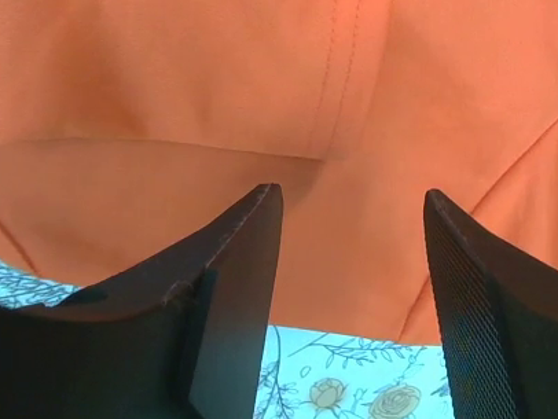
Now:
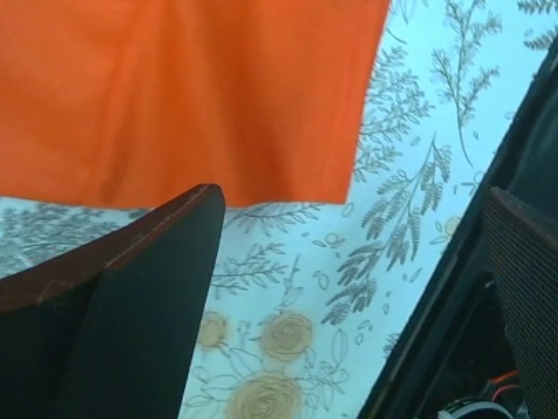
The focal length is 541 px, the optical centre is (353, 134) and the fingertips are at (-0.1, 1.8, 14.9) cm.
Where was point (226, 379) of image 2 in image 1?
out of view
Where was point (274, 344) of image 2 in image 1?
[382, 409]
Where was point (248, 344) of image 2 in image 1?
[358, 407]
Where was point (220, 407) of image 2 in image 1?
out of view
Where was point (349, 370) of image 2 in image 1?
out of view
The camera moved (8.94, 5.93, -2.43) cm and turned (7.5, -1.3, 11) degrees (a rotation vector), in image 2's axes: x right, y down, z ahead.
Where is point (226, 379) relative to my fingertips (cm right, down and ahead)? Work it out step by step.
Match in image 1: out of view, so can't triangulate
Estimated depth ≈ 26.8 cm
Right of the camera ≈ -6.4 cm
Down from the camera ≈ 12.3 cm
From the fingertips = (right, down, depth) - fingertips = (-6.4, 12.3, 26.8) - (-0.1, 1.8, 14.9) = (-6.3, 10.5, 11.9) cm
If I closed now, would that point be between the fingertips? no
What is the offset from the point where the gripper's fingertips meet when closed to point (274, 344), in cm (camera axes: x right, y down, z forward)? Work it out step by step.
Match in image 1: (382, 409)
Lens distortion: small
Corrected for the turn = (382, 409) rotated by (-7.5, 1.3, -11) degrees = (461, 492)
Parallax in x = 461 - 274 = 187 px
Pixels from centre = 461 - 353 = 108 px
Depth = (focal length * move right - pixels from centre * move ahead) / parallax = (541 * 8.94 - 108 * (-2.43)) / 187 = (4836.54 - (-262.44)) / 187 = 5098.98 / 187 = 27.3 cm
Right of the camera = (x - centre x) * depth / focal length = (274 - 353) * 27.3 / 541 = -4.0 cm
Down from the camera = (y - centre y) * depth / focal length = (344 - 134) * 27.3 / 541 = 10.6 cm
From the fingertips = (right, down, depth) - fingertips = (-4.0, 10.6, 27.3) - (-0.1, 1.8, 14.9) = (-3.9, 8.8, 12.4) cm
If I closed now, would that point be between the fingertips? no
